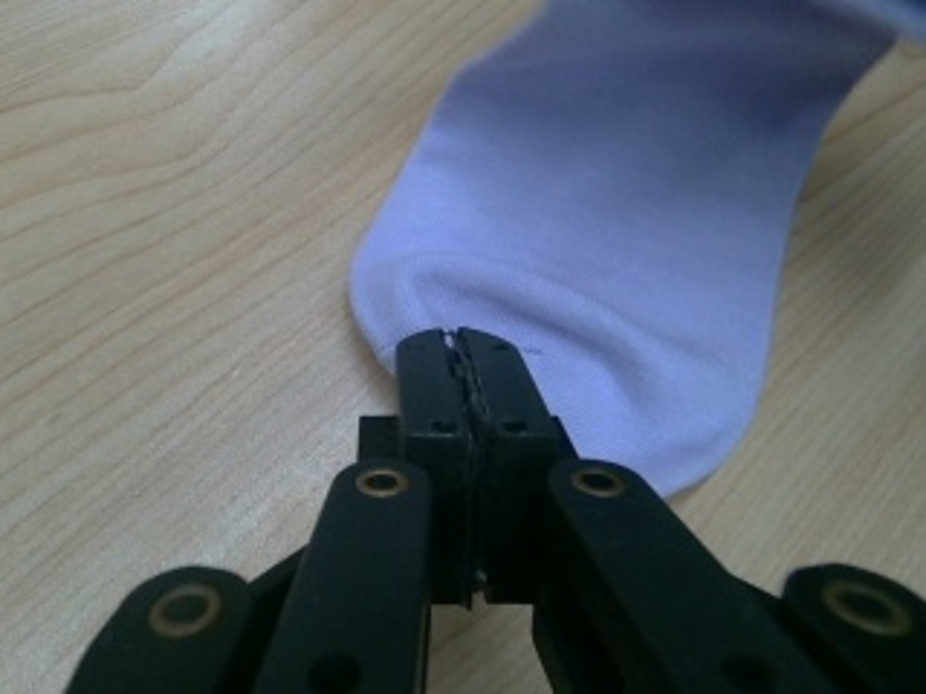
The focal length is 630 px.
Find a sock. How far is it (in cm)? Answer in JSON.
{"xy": [577, 229], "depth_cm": 12.3}
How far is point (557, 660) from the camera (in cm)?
7.0
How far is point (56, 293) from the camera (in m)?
0.121
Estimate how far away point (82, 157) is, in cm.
13.5
